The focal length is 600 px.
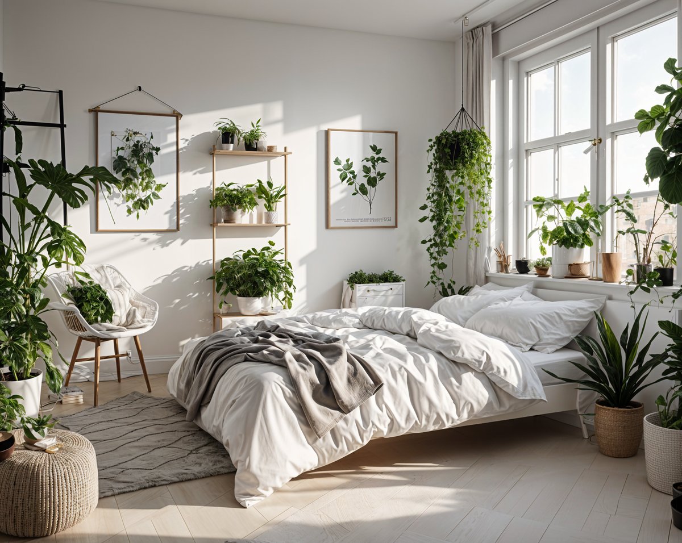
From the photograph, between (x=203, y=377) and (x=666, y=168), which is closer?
(x=666, y=168)

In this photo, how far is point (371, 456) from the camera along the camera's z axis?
3.23 metres

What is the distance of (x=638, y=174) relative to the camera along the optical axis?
389 centimetres

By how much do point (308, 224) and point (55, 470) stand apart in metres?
3.32

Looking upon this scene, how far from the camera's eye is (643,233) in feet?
12.0

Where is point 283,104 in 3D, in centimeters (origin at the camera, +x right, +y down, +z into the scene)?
(-49, -144, 514)

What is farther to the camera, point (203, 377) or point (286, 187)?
point (286, 187)

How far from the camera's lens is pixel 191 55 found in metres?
4.89

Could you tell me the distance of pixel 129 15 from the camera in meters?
4.72

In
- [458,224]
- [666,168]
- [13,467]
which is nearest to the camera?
[13,467]

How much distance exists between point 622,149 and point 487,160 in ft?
3.76

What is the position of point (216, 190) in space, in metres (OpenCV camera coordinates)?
(-1.02, -0.67, 4.93)

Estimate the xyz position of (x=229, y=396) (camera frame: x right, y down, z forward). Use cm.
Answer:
(-54, 61, 291)

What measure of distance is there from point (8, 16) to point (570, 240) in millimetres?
4369

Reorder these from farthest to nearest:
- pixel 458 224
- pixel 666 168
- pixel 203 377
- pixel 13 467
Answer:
pixel 458 224, pixel 203 377, pixel 666 168, pixel 13 467

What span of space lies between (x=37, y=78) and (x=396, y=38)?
303 cm

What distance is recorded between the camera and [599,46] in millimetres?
4094

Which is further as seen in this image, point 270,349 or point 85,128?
point 85,128

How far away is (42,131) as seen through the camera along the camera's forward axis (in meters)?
4.55

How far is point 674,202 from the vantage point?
2.77 metres

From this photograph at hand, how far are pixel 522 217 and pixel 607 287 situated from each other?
1.35m

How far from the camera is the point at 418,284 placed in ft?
18.6

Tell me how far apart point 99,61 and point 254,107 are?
4.08 ft
